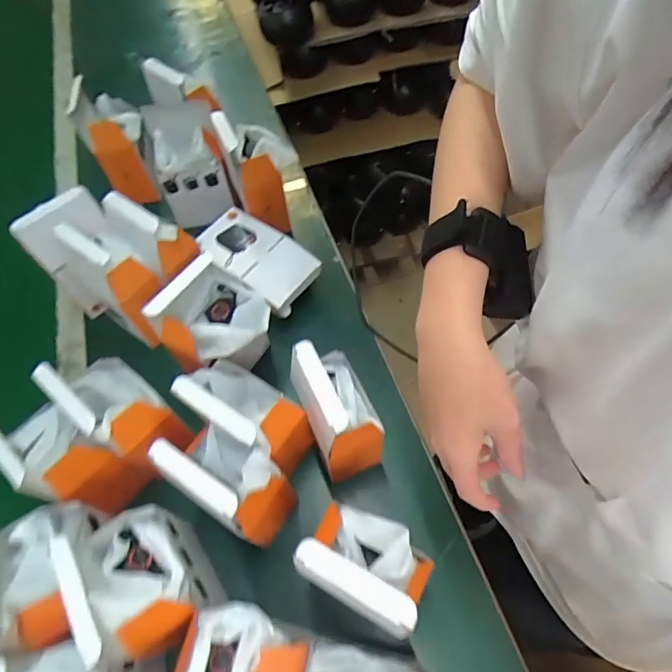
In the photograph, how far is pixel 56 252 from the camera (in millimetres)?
537

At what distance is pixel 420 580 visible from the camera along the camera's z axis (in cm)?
35.3

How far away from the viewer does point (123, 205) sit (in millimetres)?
530

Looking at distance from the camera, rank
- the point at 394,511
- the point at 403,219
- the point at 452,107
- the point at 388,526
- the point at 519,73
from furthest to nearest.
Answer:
the point at 403,219, the point at 394,511, the point at 388,526, the point at 452,107, the point at 519,73

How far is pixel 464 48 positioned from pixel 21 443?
0.499m

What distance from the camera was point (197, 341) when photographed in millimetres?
487

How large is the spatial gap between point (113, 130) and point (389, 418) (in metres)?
0.585

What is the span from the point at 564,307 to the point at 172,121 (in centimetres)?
61.0

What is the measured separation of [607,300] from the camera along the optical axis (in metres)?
0.230

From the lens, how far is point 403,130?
4.371 feet

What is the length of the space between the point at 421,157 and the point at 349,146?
231 mm

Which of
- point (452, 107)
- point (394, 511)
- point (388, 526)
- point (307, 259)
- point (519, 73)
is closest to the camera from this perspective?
point (519, 73)

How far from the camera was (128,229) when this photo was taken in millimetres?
534

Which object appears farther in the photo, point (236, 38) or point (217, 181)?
point (236, 38)

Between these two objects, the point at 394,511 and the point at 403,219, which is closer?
the point at 394,511

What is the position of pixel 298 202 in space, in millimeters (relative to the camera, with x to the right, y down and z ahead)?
(-64, -230, 761)

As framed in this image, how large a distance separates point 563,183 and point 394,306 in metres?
1.320

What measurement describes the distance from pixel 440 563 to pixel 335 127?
48.04 inches

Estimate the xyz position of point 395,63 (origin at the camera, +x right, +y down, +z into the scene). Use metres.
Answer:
(0.163, -0.740, 1.198)

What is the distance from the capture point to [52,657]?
32.1 centimetres

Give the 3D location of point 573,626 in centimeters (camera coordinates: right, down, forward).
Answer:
(23.9, 29.3, 44.5)

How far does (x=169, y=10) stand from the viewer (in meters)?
1.189

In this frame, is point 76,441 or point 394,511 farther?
point 394,511
